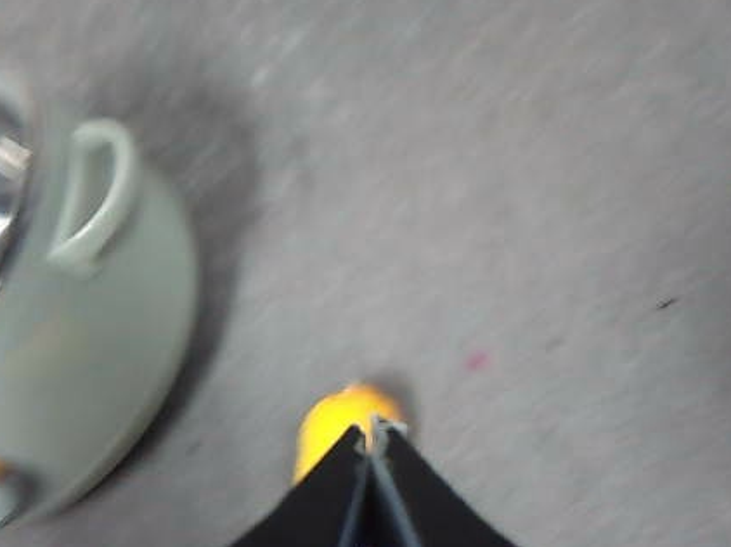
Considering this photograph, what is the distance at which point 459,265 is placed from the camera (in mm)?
395

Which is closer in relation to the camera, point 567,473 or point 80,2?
point 567,473

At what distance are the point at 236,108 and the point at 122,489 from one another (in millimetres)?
252

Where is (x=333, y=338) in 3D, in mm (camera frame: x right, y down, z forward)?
(-17, 34, 407)

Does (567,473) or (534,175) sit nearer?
(567,473)

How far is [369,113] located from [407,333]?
0.150 metres

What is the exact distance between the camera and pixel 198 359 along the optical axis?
0.439 metres

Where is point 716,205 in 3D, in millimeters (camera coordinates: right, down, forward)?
(158, -31, 351)

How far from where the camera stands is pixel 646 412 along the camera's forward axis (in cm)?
32.3

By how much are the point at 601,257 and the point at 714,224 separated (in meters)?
0.050

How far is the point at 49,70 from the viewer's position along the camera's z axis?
0.643 meters

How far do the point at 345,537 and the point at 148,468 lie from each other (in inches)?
14.00

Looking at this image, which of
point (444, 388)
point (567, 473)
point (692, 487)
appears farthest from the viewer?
point (444, 388)

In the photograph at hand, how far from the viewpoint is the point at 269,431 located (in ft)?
1.306

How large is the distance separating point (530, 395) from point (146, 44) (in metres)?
0.418

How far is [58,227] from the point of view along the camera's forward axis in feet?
1.129

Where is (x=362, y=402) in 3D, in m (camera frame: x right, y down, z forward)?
(-0.001, 0.060, 0.361)

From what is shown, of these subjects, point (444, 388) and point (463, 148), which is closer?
point (444, 388)

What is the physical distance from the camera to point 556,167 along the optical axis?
1.301 ft

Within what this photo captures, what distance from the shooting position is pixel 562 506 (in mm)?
321

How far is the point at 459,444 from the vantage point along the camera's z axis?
0.352 meters

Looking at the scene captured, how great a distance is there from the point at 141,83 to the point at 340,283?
0.262 m

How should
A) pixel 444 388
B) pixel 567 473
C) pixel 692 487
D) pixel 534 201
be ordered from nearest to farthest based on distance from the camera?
pixel 692 487 < pixel 567 473 < pixel 444 388 < pixel 534 201
